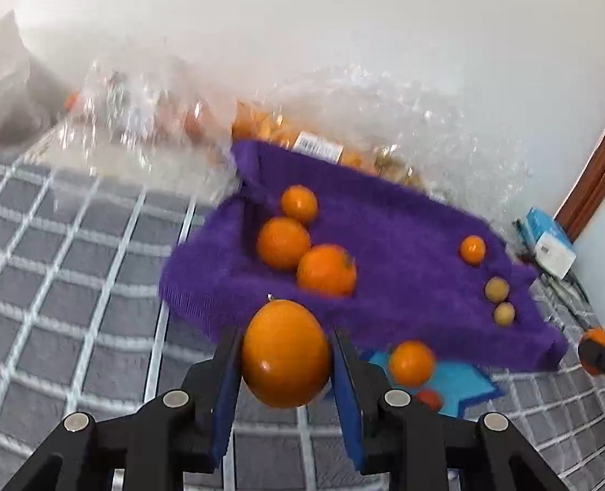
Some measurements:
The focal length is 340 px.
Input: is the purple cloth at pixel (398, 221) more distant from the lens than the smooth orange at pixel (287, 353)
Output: yep
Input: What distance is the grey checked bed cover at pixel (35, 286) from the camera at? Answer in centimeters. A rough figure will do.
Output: 16 cm
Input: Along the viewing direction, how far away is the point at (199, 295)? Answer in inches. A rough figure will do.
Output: 6 in
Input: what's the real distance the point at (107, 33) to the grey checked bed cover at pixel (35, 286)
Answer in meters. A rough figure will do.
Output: 0.41 m
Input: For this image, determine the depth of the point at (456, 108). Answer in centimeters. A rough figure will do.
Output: 47 cm
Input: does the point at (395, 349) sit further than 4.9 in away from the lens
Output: yep
